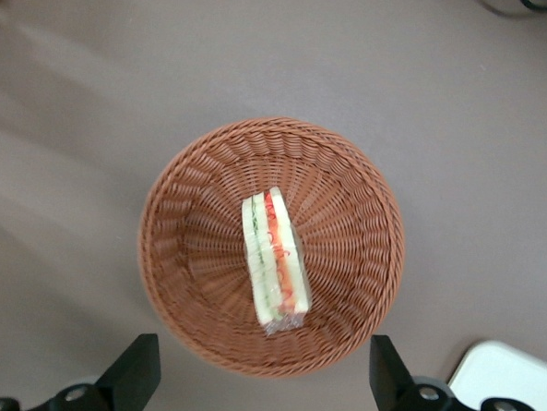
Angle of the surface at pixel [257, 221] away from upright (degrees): 46 degrees
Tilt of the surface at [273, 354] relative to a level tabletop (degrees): 58 degrees
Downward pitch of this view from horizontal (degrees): 84 degrees
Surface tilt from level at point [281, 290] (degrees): 39 degrees
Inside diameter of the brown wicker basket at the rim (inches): 10.7 inches
